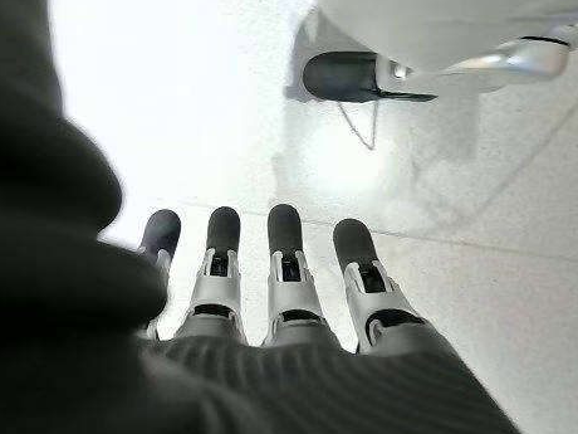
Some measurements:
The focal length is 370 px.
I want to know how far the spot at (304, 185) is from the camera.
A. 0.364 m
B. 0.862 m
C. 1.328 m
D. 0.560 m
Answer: D. 0.560 m
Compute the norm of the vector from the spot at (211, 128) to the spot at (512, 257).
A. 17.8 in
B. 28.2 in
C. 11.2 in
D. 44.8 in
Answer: A. 17.8 in
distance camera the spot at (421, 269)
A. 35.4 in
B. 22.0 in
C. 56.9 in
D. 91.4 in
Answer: B. 22.0 in
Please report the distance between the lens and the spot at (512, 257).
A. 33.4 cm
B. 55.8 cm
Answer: B. 55.8 cm
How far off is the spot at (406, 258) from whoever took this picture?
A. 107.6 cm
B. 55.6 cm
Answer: B. 55.6 cm
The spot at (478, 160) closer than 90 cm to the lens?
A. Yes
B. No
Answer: A. Yes
